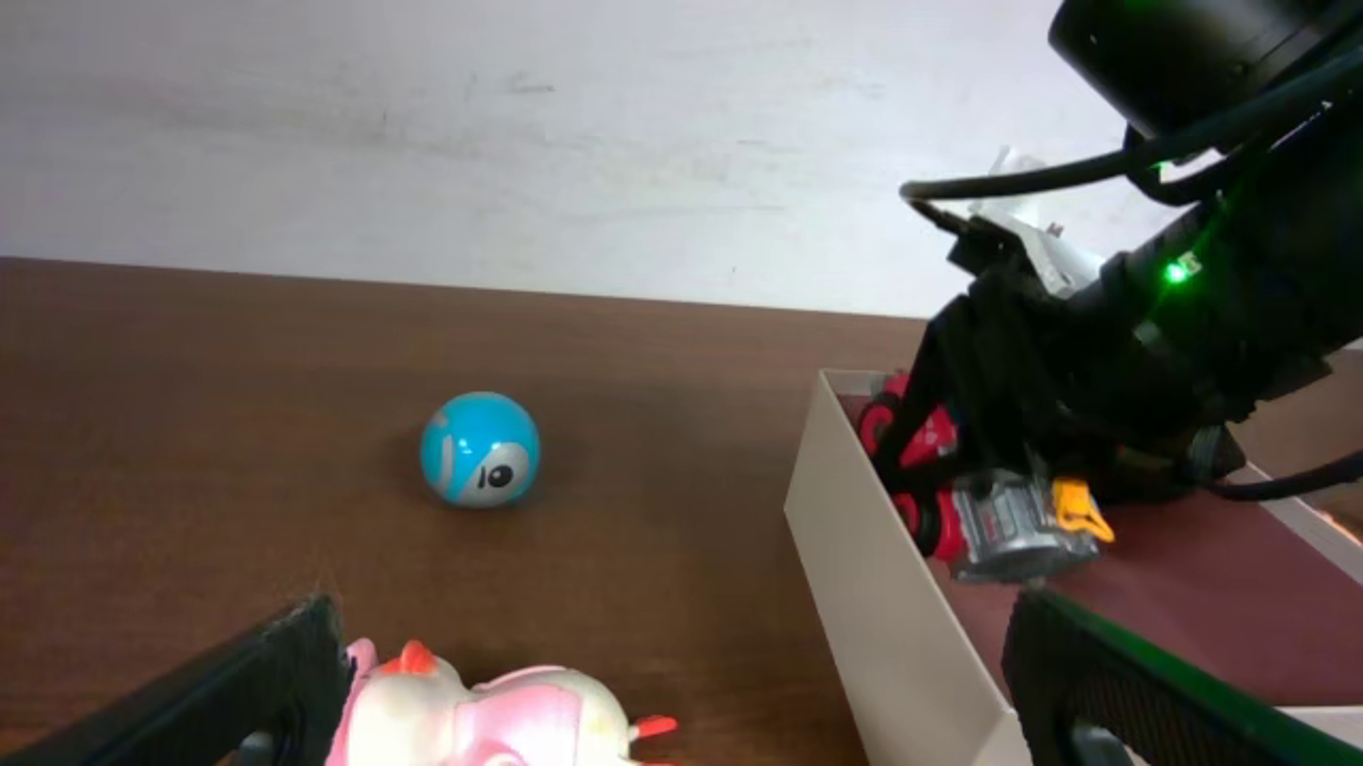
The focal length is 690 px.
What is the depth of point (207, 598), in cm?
29.3
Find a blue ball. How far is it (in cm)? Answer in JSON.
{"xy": [480, 437], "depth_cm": 33.2}
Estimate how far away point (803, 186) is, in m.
0.59
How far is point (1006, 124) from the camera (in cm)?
58.6
